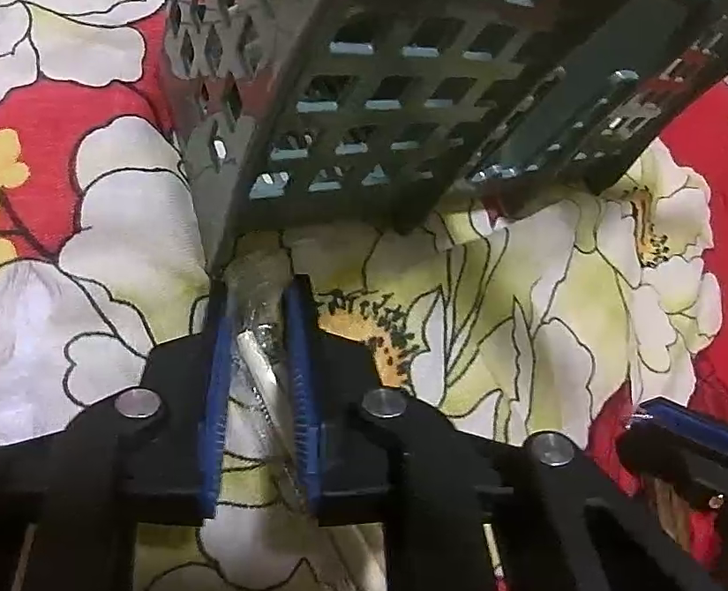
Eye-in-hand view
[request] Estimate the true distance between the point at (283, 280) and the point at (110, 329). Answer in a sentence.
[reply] The straight-line distance between the point at (283, 280) and the point at (110, 329) is 4.1 cm.
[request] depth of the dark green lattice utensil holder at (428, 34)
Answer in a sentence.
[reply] The camera is separated from the dark green lattice utensil holder at (428, 34) by 8.2 cm.
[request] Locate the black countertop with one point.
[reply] I can't find the black countertop in this picture.
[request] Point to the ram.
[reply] I can't see the ram here.
